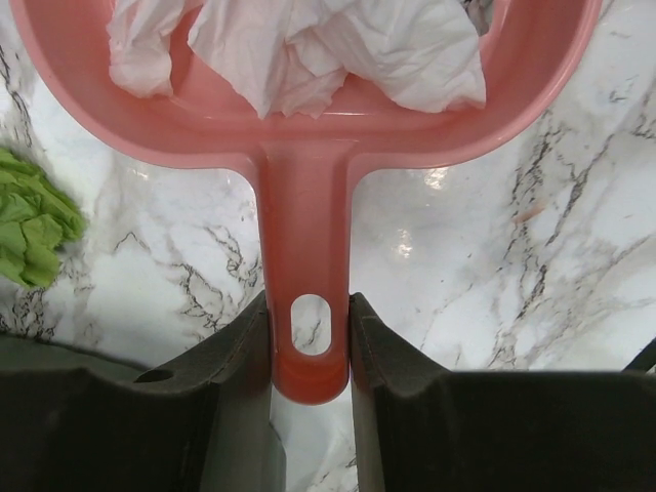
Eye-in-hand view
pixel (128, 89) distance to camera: 12 centimeters
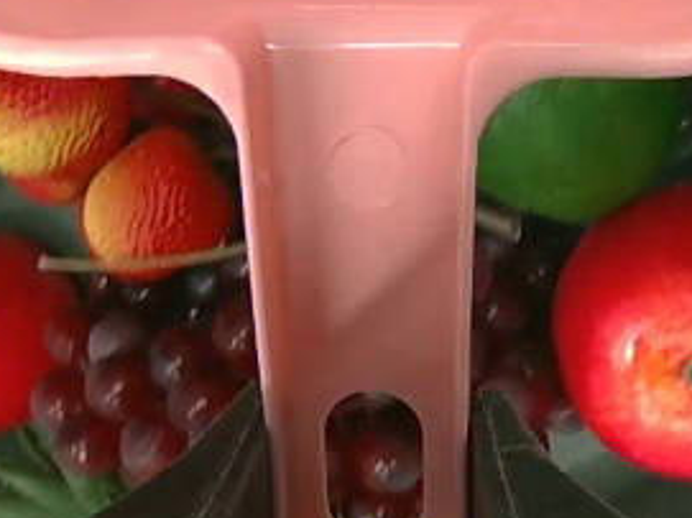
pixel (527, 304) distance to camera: 28 centimeters
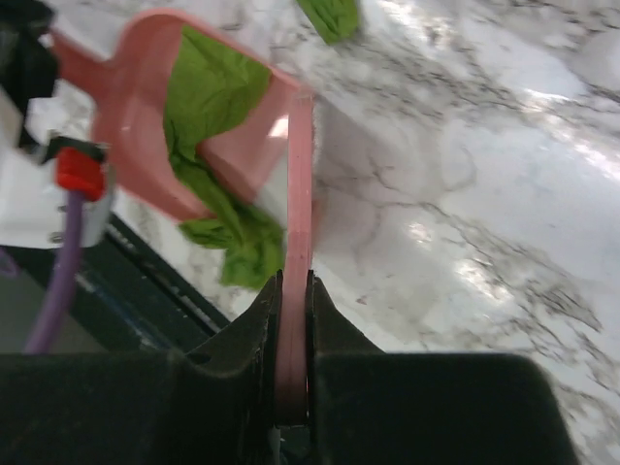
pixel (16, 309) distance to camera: 47 centimeters
